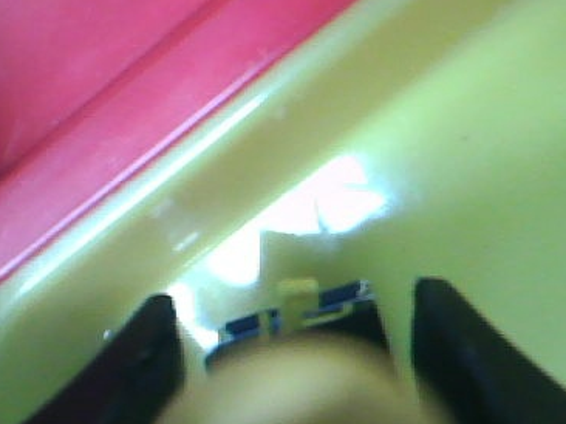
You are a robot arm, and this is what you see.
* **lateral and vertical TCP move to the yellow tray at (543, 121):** 0.046 m to the right, 0.022 m up
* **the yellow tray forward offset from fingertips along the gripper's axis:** 0.043 m
